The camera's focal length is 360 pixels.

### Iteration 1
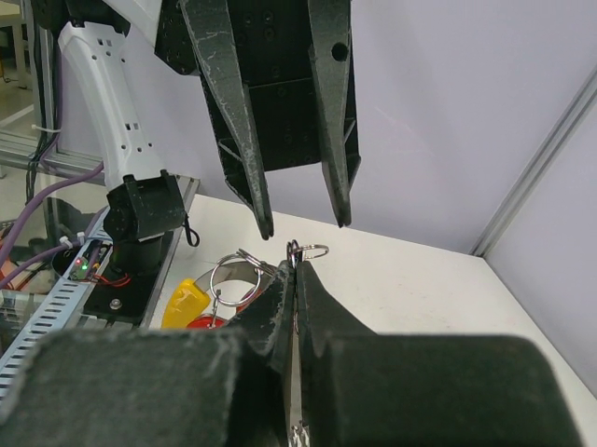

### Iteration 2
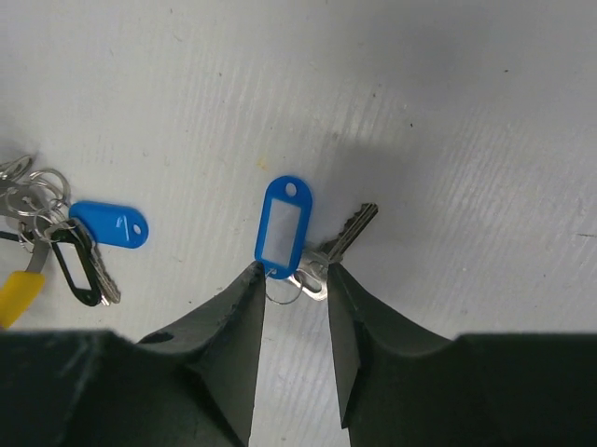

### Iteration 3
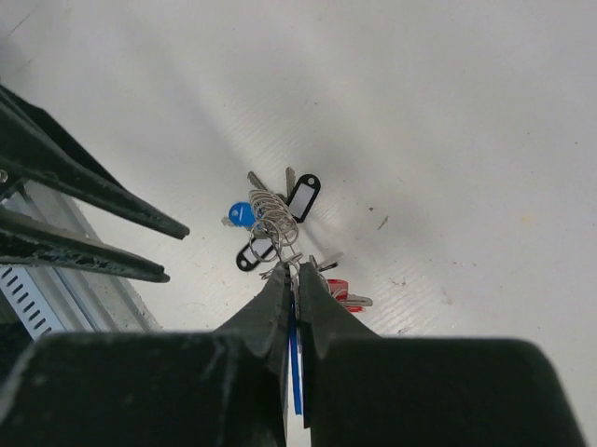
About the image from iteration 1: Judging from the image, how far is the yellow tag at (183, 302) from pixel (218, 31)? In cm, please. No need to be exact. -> 12
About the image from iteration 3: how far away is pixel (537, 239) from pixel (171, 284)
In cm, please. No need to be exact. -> 33
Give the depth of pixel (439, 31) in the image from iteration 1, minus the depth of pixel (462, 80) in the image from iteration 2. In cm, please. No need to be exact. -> 54
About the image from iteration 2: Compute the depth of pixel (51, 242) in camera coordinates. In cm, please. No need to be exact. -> 20
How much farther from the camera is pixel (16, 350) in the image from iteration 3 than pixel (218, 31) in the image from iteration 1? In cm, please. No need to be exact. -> 22
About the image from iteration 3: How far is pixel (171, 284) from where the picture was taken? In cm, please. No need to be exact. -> 35
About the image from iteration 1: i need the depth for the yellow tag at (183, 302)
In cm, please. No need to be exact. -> 16
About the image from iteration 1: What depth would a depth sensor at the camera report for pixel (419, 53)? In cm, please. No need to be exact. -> 68
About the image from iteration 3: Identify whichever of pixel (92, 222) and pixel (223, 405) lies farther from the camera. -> pixel (92, 222)
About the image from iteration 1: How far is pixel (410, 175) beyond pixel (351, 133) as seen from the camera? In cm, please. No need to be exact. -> 61
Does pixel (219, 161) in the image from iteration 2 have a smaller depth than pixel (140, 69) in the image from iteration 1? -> yes
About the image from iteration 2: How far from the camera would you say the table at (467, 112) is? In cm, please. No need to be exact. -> 13
